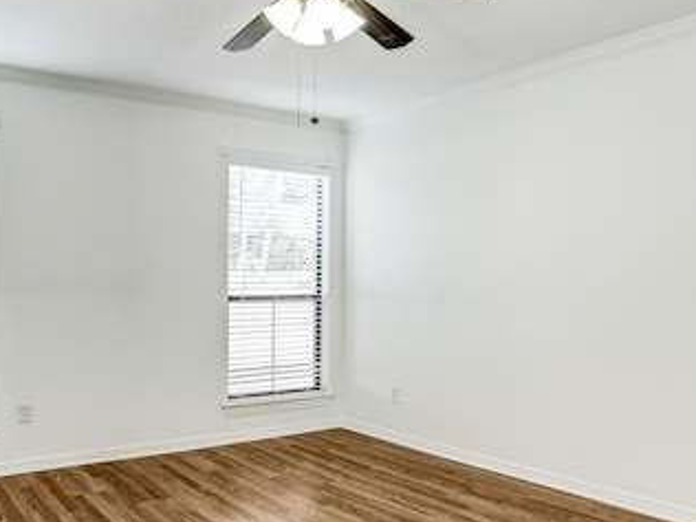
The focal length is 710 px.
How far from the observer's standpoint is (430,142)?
5147 millimetres

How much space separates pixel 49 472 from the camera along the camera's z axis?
452 centimetres

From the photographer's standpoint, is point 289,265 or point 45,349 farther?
point 289,265

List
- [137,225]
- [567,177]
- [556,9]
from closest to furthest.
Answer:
[556,9], [567,177], [137,225]

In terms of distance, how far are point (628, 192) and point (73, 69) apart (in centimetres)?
342

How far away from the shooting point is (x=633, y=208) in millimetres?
3817

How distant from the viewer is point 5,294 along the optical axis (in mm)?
4494

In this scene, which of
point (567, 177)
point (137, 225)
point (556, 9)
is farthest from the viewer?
point (137, 225)

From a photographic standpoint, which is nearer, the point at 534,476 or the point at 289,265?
the point at 534,476

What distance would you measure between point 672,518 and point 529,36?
2629 mm

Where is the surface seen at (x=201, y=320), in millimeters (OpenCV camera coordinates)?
(-1064, 442, 5228)

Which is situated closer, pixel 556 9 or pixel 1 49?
pixel 556 9

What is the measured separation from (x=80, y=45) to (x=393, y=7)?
183 cm

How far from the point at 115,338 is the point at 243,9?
2463mm

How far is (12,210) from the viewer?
179 inches

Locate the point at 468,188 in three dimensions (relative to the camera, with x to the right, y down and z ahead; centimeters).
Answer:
(82, -49, 482)

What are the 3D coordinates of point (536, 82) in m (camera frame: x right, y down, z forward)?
(1.16, -1.08, 4.36)

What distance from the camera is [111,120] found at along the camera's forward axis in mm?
4904

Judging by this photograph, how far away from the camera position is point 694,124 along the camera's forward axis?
355 centimetres

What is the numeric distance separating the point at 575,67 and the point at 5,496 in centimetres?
407

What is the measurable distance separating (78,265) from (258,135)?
1.67m

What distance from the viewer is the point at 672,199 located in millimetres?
3638

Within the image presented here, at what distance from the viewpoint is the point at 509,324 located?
448cm
